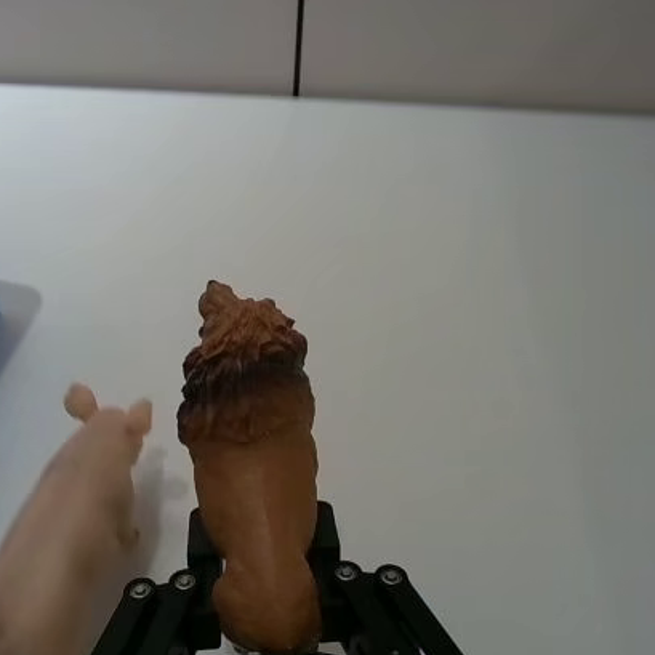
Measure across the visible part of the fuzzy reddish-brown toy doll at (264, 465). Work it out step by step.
True size ≈ 2.9 cm
Edge pixels: (194, 469), (316, 463)
Size in the image = √((316 − 194)² + (469 − 463)²) = 122 px
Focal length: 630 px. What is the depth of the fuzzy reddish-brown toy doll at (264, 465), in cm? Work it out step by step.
Distance = focal length × true size / size in the image = 630 × 2.9 / 122 = 15.0 cm
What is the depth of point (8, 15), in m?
0.45
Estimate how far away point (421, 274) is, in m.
0.33
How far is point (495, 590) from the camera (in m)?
0.22
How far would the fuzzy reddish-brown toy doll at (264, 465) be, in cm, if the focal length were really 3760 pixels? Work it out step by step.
Distance = focal length × true size / size in the image = 3760 × 2.9 / 122 = 89.4 cm
